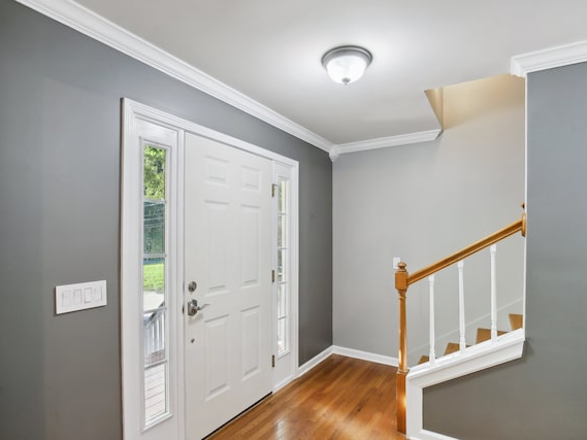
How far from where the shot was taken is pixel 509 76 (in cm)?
311

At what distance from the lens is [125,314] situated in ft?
5.70

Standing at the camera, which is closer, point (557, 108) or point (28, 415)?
point (28, 415)

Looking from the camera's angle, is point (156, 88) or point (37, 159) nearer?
point (37, 159)

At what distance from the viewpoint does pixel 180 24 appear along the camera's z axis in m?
1.66

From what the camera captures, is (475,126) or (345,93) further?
(475,126)

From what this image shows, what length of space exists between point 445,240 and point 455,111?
50.7 inches

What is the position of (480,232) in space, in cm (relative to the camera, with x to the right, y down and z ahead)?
(178, 12, 313)

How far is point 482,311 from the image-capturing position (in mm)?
3113

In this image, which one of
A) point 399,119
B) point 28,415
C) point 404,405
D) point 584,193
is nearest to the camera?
point 28,415

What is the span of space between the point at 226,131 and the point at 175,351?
4.95ft

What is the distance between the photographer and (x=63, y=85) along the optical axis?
1.53 meters

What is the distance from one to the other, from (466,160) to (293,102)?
1.82 metres

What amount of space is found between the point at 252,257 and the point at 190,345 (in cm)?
80

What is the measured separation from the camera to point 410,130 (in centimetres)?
327

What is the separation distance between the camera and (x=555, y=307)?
1870 millimetres

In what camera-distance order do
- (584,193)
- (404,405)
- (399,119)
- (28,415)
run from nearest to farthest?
(28,415) → (584,193) → (404,405) → (399,119)

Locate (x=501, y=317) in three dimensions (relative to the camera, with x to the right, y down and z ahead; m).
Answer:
(1.93, 0.91, 3.04)

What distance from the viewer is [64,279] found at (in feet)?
5.00

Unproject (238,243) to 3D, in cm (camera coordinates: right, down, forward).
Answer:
(-41, 18, 252)

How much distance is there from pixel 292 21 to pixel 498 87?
2454 mm

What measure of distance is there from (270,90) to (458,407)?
2.48 m

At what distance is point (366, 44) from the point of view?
1.82 m
